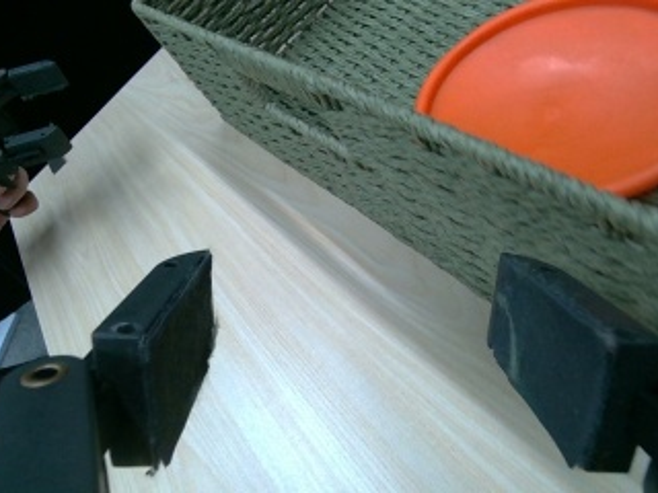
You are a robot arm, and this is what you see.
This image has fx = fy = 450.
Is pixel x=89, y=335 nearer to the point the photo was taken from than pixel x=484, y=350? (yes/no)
No

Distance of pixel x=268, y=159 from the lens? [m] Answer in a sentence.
Judging by eye, pixel x=268, y=159 is 0.355 m from the camera.

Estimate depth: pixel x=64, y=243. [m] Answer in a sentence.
Measured from the camera, pixel x=64, y=243 is 0.434 m away.

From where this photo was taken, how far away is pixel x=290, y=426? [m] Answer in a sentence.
Along the camera's viewing axis, pixel x=290, y=426 is 0.238 m out.

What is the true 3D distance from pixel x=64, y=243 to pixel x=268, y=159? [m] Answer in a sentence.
Going straight from pixel x=64, y=243 to pixel x=268, y=159 covers 0.240 m.

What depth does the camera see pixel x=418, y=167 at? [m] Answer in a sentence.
Pixel x=418, y=167 appears at a camera distance of 0.162 m.

